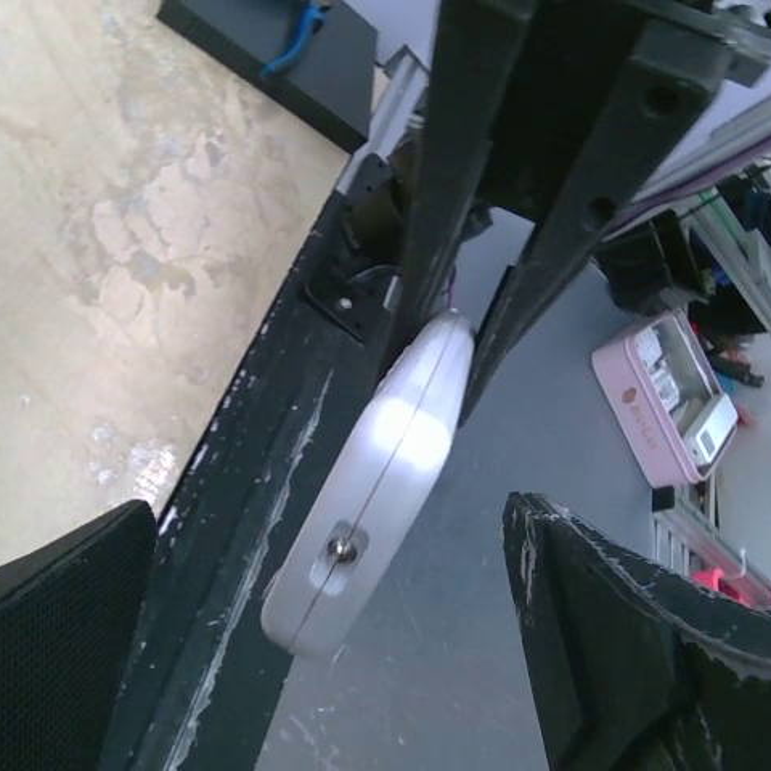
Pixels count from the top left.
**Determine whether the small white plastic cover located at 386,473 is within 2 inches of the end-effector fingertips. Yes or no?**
Yes.

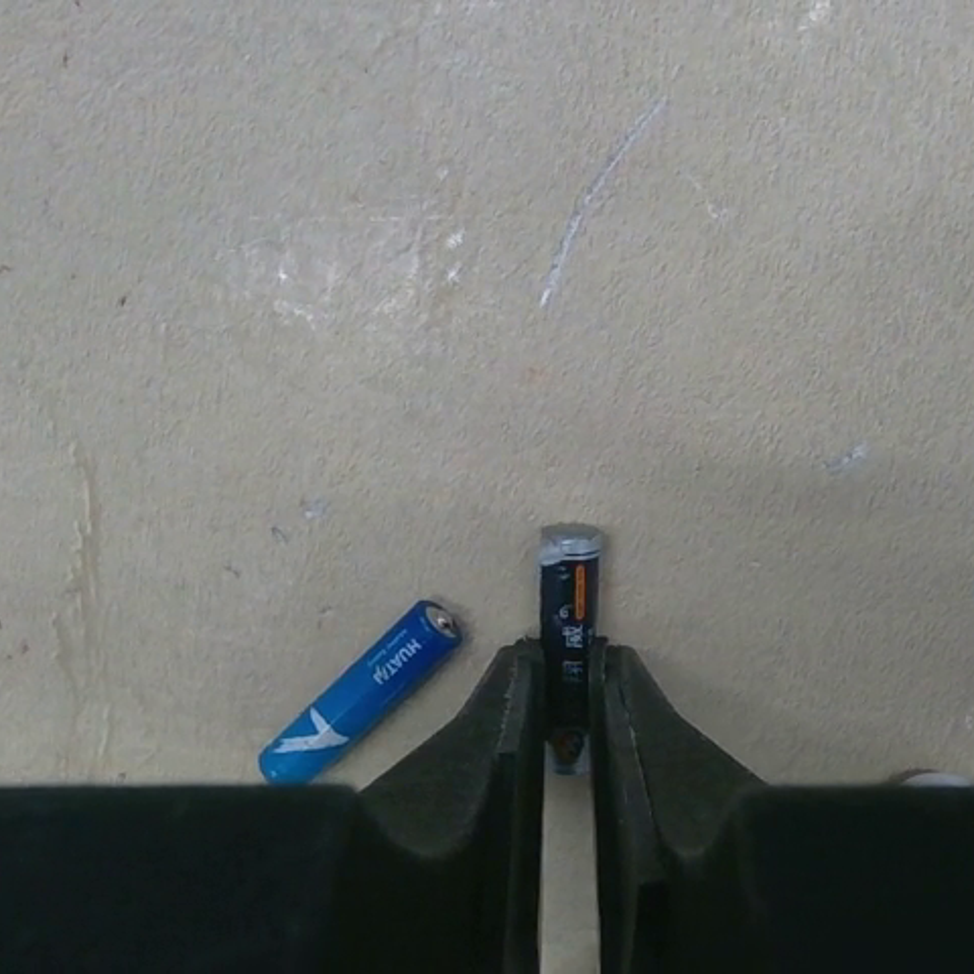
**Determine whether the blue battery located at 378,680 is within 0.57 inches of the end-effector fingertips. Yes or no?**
No.

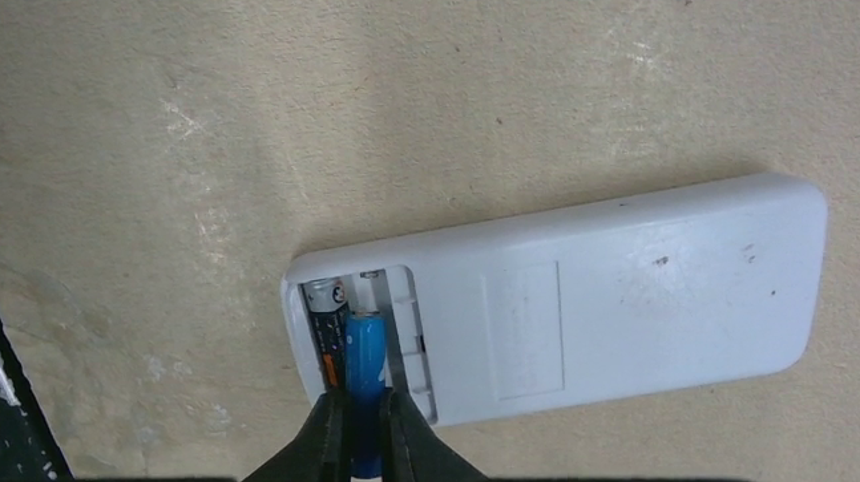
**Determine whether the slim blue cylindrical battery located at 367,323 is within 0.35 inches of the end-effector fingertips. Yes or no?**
No.

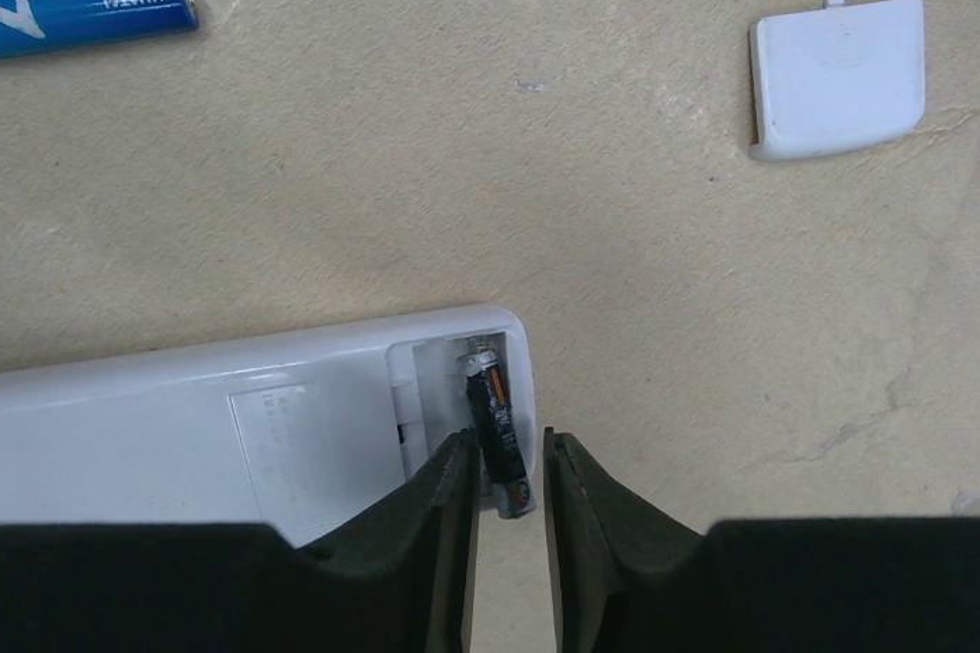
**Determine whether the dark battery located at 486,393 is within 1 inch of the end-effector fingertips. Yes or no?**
Yes.

